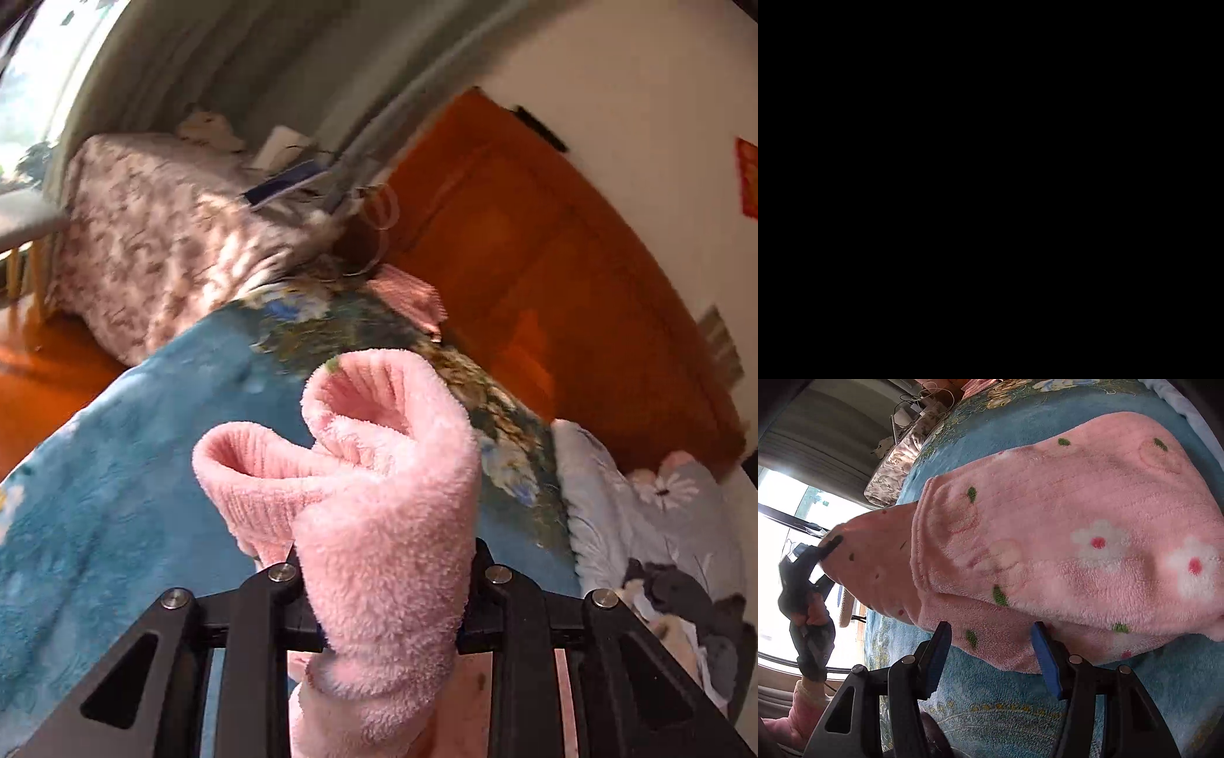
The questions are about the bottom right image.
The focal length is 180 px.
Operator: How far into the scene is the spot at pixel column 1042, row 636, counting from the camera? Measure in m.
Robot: 0.097
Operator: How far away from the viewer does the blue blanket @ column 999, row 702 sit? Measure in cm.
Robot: 14.1
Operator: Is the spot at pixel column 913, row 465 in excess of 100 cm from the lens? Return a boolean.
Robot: False
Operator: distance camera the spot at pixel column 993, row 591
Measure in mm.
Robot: 137
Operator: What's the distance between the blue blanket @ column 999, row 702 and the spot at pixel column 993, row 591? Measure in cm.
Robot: 10.9
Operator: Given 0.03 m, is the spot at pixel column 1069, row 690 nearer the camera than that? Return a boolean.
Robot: False
